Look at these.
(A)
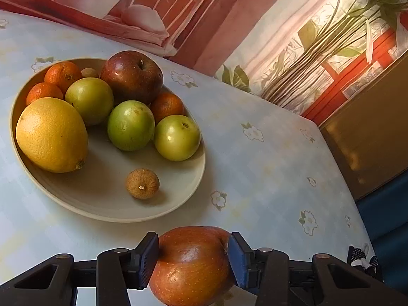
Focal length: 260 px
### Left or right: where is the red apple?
Left.

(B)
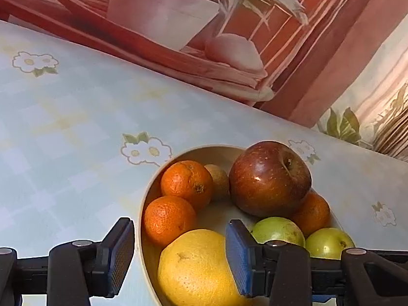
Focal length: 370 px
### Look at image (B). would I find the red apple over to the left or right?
Right.

